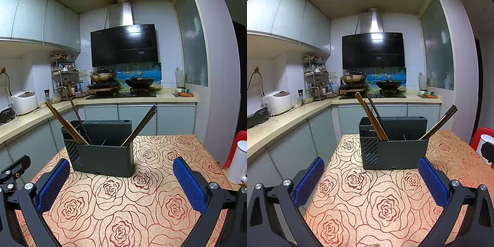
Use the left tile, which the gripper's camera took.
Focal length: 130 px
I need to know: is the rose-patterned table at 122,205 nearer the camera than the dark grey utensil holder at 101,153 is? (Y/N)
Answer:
Y
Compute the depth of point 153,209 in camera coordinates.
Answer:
25.4 cm
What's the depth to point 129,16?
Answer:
125.2 cm
